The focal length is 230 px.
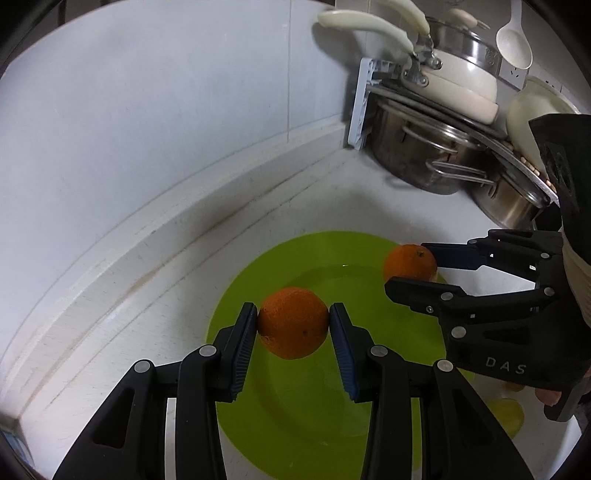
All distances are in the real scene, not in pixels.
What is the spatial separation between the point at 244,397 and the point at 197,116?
22.4 cm

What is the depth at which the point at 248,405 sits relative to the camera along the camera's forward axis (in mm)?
124

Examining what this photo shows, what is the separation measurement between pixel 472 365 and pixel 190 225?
24.1 cm

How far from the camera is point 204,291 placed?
19.3 cm

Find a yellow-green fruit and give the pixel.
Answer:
[508,414]

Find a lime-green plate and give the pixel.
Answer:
[296, 417]

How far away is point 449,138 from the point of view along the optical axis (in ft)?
0.699

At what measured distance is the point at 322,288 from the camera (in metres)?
0.192

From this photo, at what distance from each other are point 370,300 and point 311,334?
0.101 meters

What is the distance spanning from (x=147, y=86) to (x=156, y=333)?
0.202 meters

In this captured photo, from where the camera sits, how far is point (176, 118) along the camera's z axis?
0.147 metres

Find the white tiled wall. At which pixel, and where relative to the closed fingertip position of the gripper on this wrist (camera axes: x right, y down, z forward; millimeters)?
(148, 111), offset (-111, -142, -7)

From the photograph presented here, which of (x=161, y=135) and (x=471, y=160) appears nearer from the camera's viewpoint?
(x=161, y=135)

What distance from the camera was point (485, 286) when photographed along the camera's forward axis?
0.652 feet

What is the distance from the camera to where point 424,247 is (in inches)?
5.58

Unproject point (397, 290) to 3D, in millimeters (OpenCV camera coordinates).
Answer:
(65, 24, 130)

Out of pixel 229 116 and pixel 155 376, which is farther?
pixel 229 116

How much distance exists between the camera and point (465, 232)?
25.2 cm

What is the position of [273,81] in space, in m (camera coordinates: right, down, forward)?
(-0.021, -0.182, 0.194)

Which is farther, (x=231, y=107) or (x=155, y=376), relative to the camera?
(x=231, y=107)
